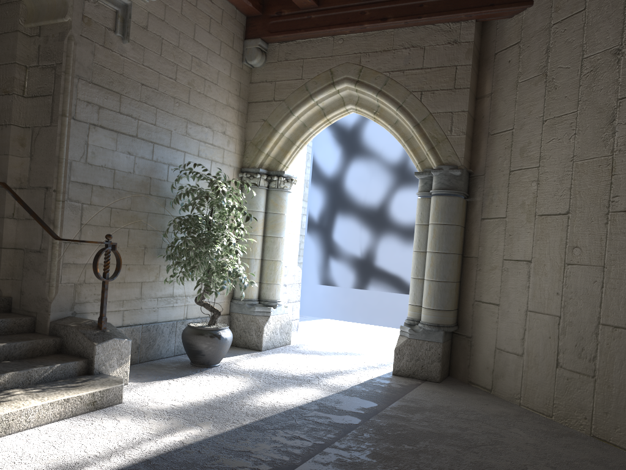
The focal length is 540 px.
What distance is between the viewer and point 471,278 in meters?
4.51

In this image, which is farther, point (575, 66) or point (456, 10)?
point (456, 10)

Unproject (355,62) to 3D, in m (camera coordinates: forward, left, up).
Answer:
(4.80, -0.38, 1.75)

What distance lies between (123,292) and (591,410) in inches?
128

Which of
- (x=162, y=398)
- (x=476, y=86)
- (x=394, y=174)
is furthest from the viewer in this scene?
(x=394, y=174)

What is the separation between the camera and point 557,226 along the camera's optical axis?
3.65 m

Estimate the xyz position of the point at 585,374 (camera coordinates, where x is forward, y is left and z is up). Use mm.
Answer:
(3336, -1681, -701)

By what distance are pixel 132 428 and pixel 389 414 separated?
1.53 m

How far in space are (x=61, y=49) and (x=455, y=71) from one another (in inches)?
116

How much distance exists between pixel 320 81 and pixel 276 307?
2.17 meters

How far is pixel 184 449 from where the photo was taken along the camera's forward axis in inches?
100

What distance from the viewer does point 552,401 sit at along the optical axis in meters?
3.58

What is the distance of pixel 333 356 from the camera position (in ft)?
17.0

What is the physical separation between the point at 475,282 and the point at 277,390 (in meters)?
1.87

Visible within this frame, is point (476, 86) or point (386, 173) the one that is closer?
point (476, 86)

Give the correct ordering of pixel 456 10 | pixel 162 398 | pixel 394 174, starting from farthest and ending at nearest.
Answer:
pixel 394 174, pixel 456 10, pixel 162 398

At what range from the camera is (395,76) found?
4.63 metres

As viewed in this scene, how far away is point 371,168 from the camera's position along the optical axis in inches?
264

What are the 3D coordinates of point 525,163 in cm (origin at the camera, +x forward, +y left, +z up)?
(399, -156, 71)

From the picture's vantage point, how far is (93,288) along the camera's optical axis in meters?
3.78

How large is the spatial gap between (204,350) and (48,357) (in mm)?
1188

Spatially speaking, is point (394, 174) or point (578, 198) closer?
point (578, 198)

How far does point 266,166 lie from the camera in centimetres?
532
